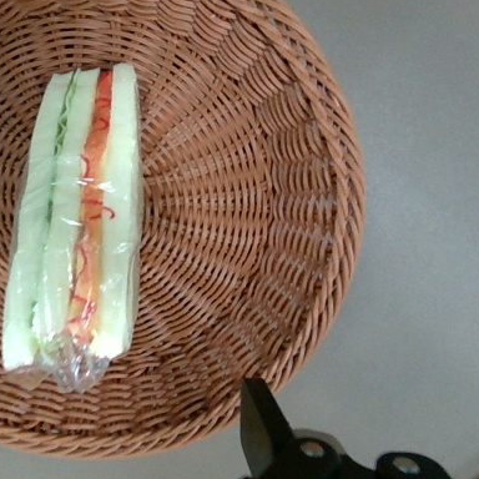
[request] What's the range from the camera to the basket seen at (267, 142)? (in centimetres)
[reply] 28.3 cm
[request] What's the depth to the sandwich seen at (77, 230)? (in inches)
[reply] 8.1 in
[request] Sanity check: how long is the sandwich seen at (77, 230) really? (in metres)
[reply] 0.156 m
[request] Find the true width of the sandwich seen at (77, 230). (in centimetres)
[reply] 5.3 cm
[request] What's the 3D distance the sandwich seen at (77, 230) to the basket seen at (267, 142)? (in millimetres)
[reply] 132 mm
